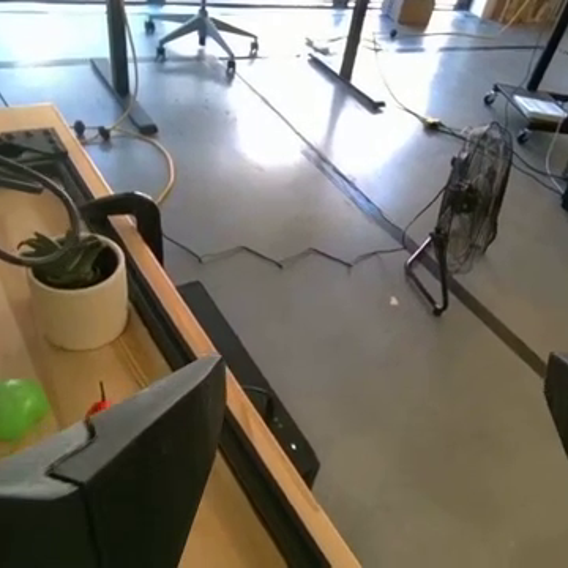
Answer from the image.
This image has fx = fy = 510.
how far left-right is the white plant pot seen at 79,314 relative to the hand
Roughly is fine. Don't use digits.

Left by twenty-three centimetres.

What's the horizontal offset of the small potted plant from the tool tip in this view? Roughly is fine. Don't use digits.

Left by twenty-three centimetres.

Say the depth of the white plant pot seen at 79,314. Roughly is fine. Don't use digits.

Forty-two centimetres.

